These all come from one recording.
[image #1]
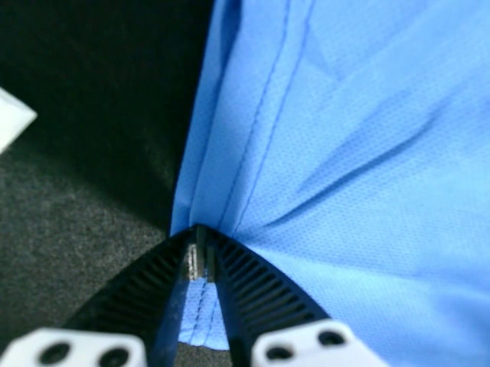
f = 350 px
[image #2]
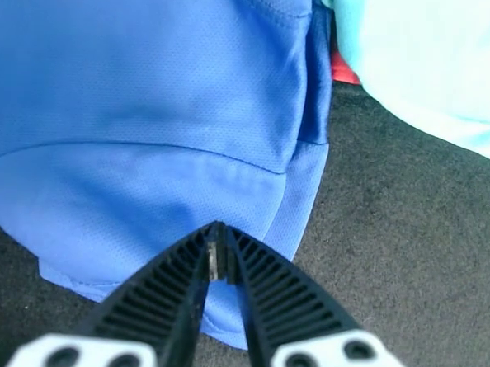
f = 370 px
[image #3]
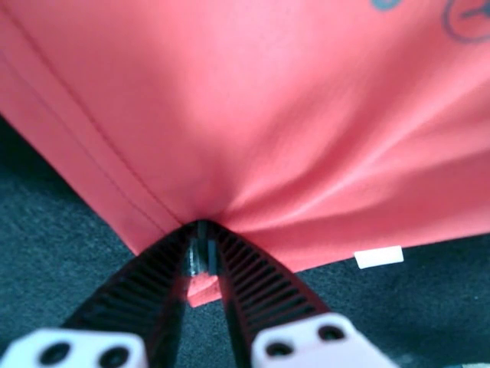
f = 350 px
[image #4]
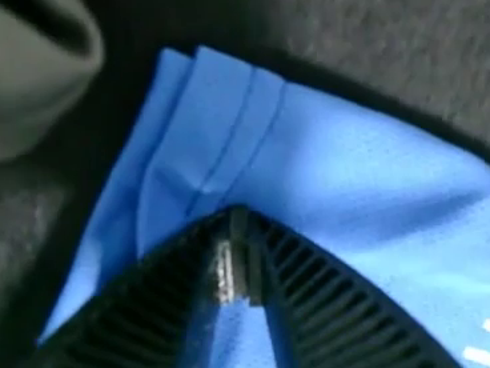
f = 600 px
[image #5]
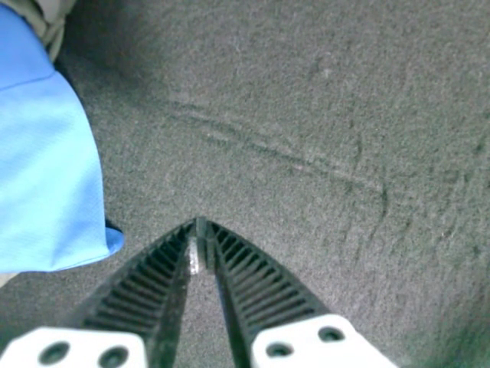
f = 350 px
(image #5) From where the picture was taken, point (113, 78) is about 18.9 centimeters away.
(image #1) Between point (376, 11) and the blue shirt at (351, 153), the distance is 4.6 centimeters.
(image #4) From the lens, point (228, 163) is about 13.3 centimeters away.
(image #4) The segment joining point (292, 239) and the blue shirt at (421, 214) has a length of 3.8 centimeters.
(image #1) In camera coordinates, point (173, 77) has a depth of 12.0 centimeters.
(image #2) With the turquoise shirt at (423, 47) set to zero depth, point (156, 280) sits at -3.5 centimeters.
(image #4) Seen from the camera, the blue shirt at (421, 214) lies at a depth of 13.6 centimeters.
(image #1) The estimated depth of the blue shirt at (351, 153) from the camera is 12.4 centimeters.
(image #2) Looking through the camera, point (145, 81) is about 16.3 centimeters away.
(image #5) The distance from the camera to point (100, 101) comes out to 18.9 centimeters.
